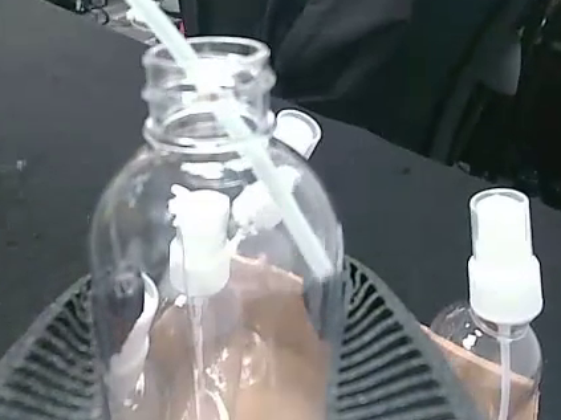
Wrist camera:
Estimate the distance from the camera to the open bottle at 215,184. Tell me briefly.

99 millimeters, roughly.

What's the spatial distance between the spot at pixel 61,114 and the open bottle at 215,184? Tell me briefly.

Around 374 millimeters.

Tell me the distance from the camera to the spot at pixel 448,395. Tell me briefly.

I'd say 90 millimeters.

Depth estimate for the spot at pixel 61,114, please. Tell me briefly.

About 435 millimeters from the camera.

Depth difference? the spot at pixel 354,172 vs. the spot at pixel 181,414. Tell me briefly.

It's 318 millimeters deeper.

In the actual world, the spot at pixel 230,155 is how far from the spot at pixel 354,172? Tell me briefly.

About 333 millimeters.

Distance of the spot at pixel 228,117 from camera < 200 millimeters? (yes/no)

yes

